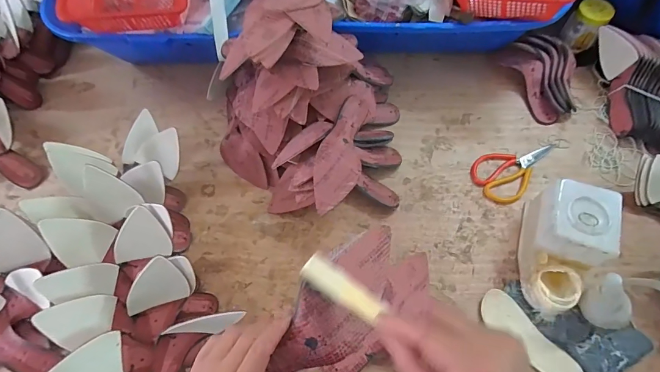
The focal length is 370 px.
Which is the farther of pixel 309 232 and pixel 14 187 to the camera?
pixel 14 187

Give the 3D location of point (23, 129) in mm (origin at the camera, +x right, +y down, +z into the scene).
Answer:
(-700, -130, 845)

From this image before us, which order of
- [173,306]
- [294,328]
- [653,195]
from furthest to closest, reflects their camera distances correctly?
1. [653,195]
2. [173,306]
3. [294,328]

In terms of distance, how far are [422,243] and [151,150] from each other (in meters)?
0.55

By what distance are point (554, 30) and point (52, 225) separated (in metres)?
1.11

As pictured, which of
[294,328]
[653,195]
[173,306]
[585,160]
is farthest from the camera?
[585,160]

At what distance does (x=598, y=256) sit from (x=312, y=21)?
58.2cm

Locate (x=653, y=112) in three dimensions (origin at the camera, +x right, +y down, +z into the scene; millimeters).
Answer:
(656, -149, 744)

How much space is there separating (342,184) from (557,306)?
401 millimetres

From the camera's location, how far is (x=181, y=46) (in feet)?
2.54

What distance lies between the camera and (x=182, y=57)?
0.80 m

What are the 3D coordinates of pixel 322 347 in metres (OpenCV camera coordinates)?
(-0.007, 0.148, 0.341)

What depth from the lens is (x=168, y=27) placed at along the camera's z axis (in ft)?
2.54

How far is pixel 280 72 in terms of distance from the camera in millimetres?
648

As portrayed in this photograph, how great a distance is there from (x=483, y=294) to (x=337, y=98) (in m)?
0.45

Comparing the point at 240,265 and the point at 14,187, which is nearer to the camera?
the point at 240,265

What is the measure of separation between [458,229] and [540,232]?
0.457ft

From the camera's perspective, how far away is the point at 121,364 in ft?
1.78

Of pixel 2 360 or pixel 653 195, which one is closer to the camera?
pixel 2 360

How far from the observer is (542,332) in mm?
629

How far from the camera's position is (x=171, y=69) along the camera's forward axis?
2.987 feet

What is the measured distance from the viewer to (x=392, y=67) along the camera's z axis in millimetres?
894

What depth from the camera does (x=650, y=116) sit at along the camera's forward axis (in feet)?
2.42
